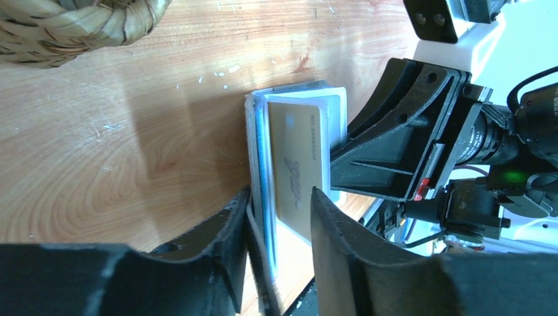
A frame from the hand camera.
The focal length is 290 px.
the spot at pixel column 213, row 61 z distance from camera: 16.2 cm
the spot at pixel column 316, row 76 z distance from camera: 24.7 cm
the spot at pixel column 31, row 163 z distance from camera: 10.4 cm
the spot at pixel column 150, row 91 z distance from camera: 13.6 cm
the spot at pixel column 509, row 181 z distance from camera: 26.4 cm
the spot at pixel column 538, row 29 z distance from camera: 53.3 cm
